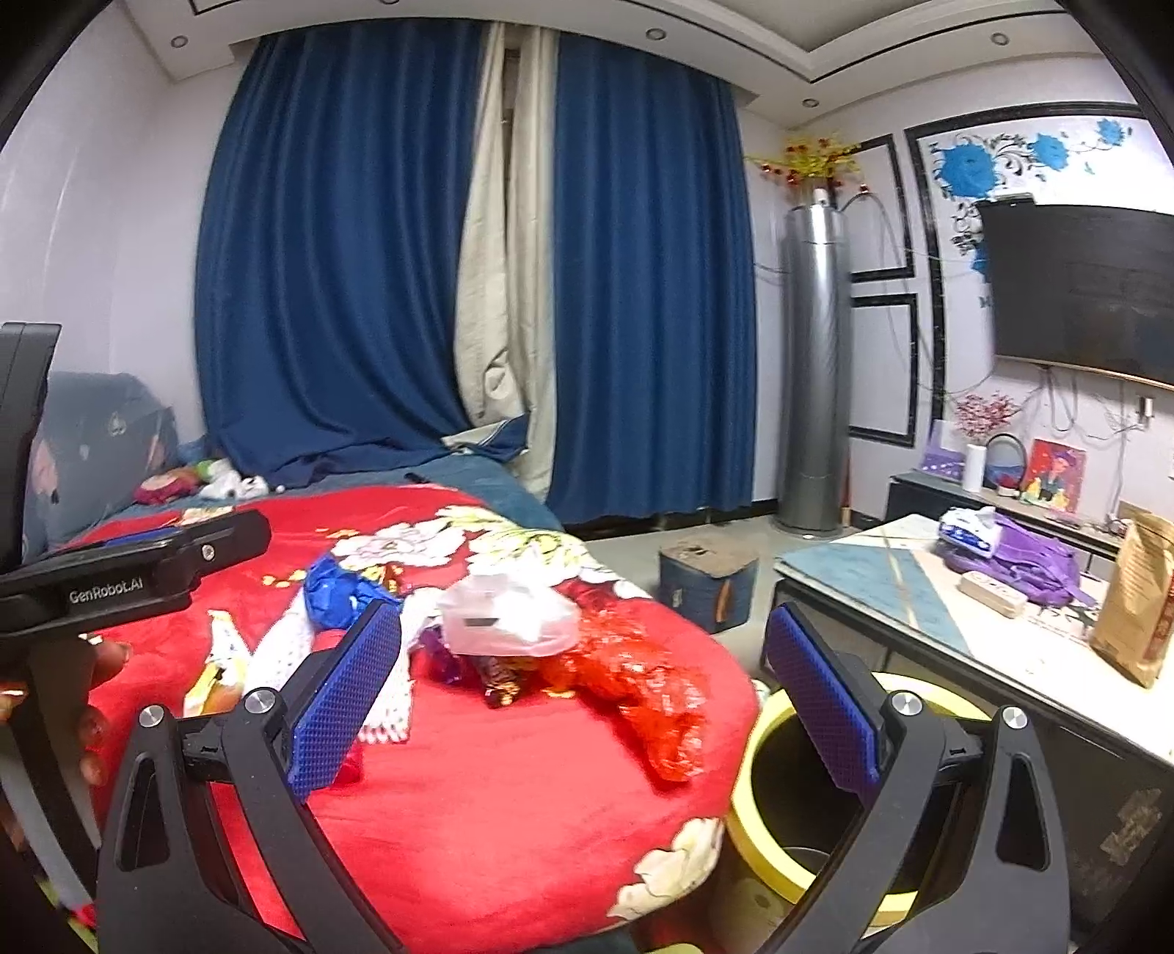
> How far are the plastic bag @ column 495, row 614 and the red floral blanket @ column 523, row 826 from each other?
~0.121m
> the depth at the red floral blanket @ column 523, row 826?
~0.175m
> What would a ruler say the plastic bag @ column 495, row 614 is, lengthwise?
~0.082m
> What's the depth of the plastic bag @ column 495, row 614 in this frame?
~0.244m
